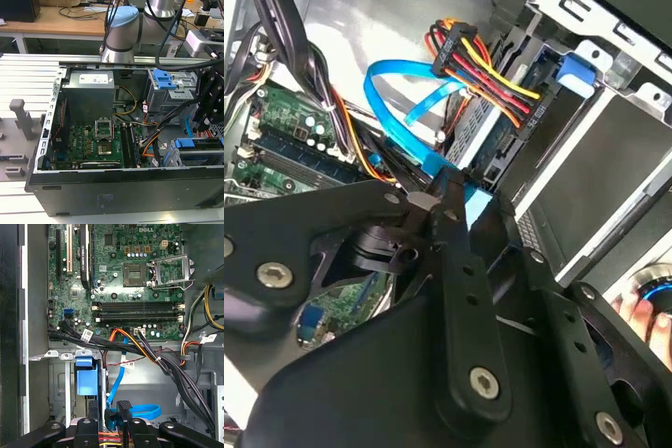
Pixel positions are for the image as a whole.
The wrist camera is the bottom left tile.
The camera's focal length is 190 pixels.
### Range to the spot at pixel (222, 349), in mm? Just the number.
235

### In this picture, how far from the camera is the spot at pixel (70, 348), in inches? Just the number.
13.5

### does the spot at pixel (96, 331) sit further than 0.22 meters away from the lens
yes

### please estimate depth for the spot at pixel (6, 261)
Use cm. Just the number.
17.4

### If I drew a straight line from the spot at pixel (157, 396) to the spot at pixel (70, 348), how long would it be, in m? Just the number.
0.187

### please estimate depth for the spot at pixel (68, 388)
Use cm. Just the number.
19.5

